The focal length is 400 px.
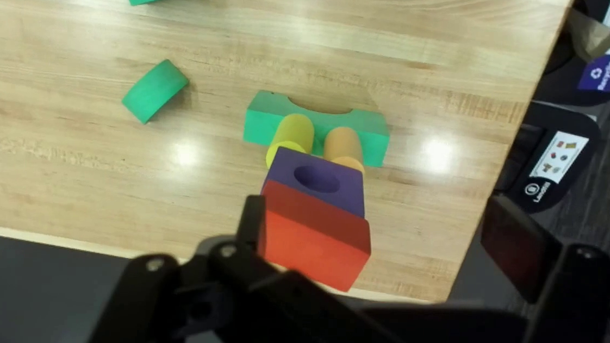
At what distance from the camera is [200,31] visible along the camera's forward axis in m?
0.46

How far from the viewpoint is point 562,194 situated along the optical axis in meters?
1.04

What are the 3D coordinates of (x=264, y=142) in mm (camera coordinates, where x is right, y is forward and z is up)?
(-43, 426, 31)

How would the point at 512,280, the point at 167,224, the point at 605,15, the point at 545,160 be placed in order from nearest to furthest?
the point at 512,280, the point at 167,224, the point at 605,15, the point at 545,160

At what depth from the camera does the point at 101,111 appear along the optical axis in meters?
0.51

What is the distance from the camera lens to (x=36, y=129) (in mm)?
531

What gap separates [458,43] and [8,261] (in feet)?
6.10

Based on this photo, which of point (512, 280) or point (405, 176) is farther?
point (405, 176)

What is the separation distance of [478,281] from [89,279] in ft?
5.60

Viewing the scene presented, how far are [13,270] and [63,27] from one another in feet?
5.15

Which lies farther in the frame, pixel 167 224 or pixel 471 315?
pixel 167 224

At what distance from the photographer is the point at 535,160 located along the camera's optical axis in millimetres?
1004

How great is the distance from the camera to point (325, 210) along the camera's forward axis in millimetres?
266

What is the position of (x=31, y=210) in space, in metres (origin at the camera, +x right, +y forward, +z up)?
(-0.409, 0.596, -0.058)

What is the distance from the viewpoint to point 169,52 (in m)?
0.47

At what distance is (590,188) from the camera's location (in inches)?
65.45

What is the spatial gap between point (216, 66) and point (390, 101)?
8.31 inches

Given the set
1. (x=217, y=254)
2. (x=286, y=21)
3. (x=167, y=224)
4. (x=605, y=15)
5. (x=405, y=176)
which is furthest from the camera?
(x=605, y=15)

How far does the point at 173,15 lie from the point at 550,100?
871 millimetres

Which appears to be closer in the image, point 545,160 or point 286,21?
point 286,21

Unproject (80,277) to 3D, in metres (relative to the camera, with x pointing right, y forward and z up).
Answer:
(-0.961, 1.710, -0.455)

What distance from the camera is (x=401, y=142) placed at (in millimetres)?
498

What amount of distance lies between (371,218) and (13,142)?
50.1cm
